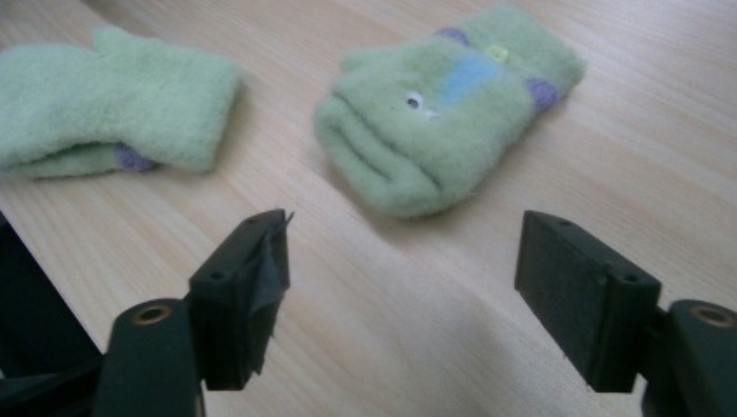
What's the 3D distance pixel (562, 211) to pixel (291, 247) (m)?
0.103
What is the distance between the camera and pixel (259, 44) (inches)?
7.9
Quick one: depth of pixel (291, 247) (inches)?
5.6
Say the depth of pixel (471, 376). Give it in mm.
116
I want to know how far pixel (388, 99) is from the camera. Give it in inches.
5.6
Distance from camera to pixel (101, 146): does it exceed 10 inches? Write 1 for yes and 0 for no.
0
